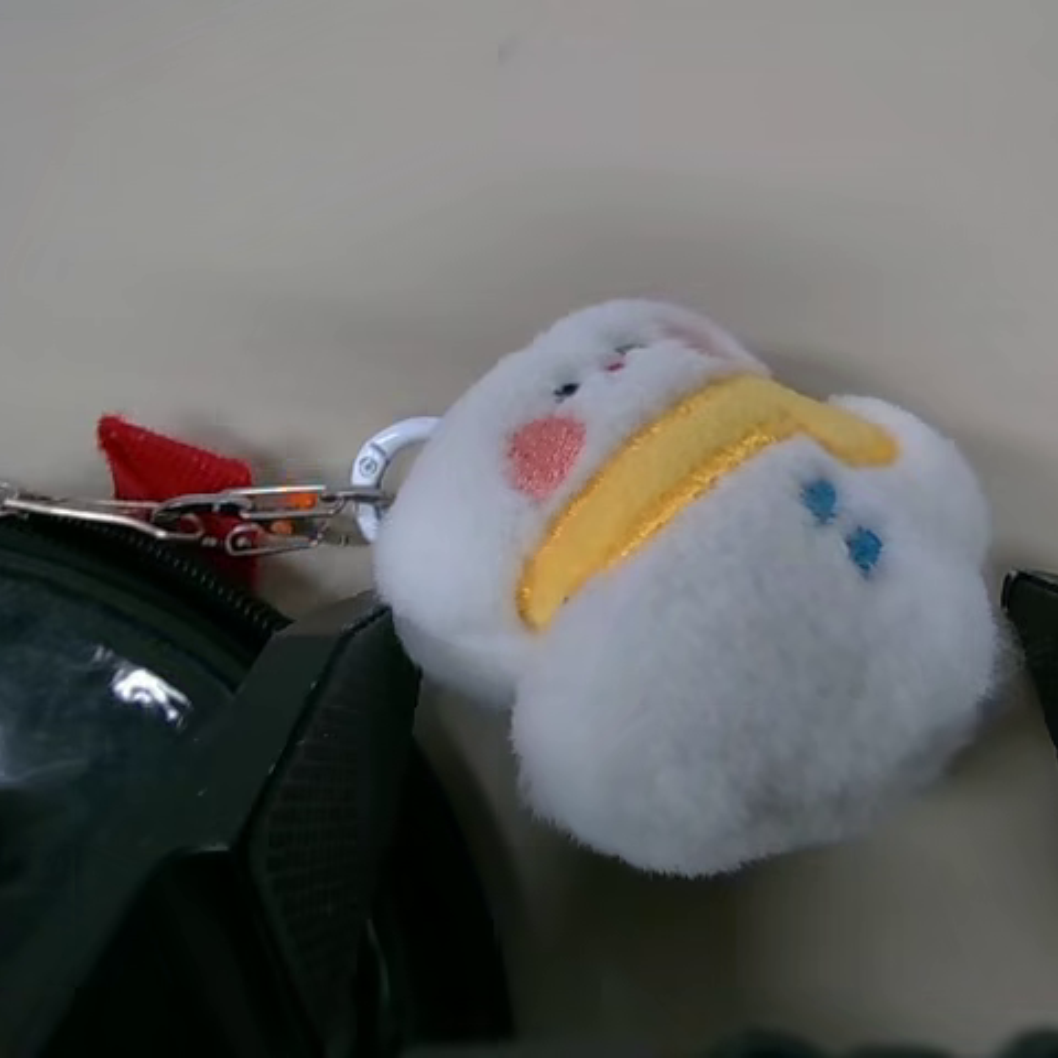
How wide should I open the fingers to get around the small white plush charm?

~0.056 meters

Of the two, the small white plush charm and the metal clasp, which one is farther back?

the metal clasp

